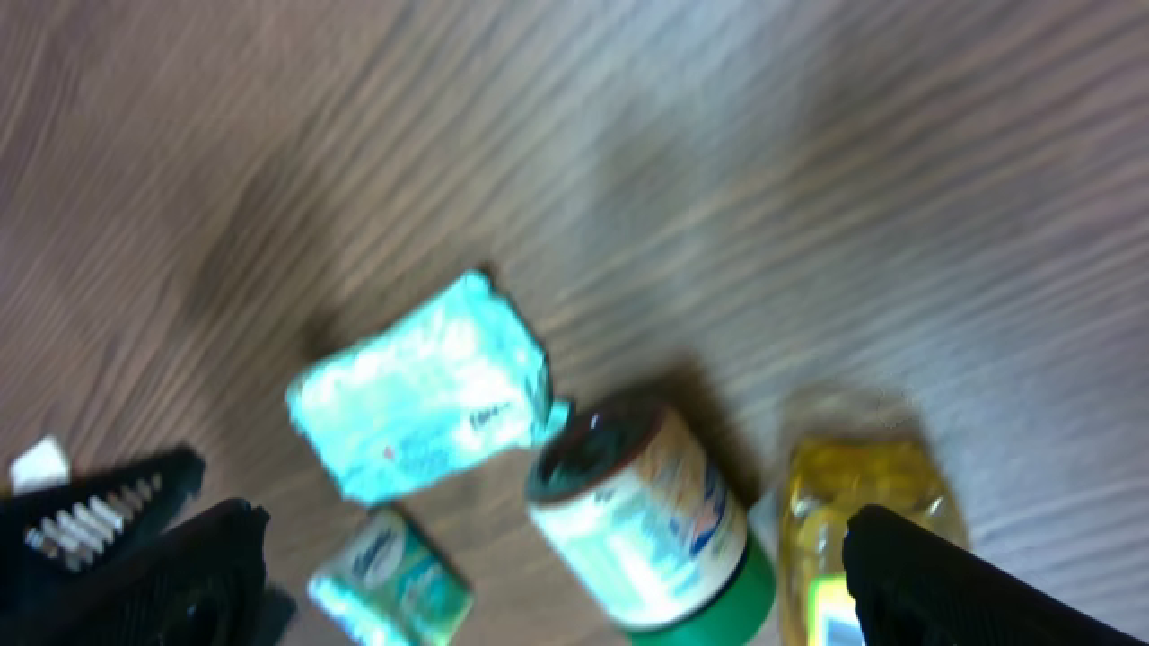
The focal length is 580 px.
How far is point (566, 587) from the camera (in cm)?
30.6
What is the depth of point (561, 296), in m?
0.237
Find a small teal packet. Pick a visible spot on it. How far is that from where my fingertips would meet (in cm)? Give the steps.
Where the fingertips would meet: at (568, 534), depth ~ 9.5 cm
Small teal packet: at (428, 397), depth ~ 24.9 cm
Forward = object depth - fingertip depth = 24.9 - 9.5 = 15.4 cm
Right of the fingertips ~ -6.0 cm
Down from the fingertips ~ -0.2 cm
Total distance = sqrt(forward**2 + right**2 + down**2) = sqrt(15.4**2 + (-6.0)**2 + (-0.2)**2) = 16.5 cm
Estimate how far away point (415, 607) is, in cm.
29.6
